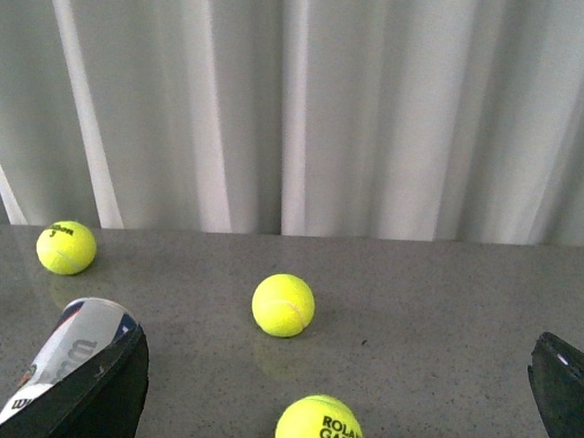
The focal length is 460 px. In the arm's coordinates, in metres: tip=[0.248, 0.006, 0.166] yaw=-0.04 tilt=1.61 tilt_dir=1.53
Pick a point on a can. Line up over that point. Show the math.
Can: at (69, 350)
Spot straight below the gripper: below the image
Gap right in the image ≈ -0.194 m
Gap up in the image ≈ 0.205 m
Image right, in the arm's axes = (cos(yaw), sin(yaw)) = (cos(-0.04), sin(-0.04)) = (0.999, -0.040)
Image up, in the arm's axes = (-sin(yaw), cos(yaw)) = (0.040, 0.999)
Move = gap right · image right + gap up · image up = -0.194 · (0.999, -0.040) + 0.205 · (0.040, 0.999) = (-0.186, 0.213) m
Goal = tip + move = (0.248, 0.006) + (-0.186, 0.213) = (0.062, 0.219) m
Length of the move = √((-0.186)² + 0.213²) = 0.283 m
Already lined up (within 0.02 m)? 0.283 ≥ 0.02, so no
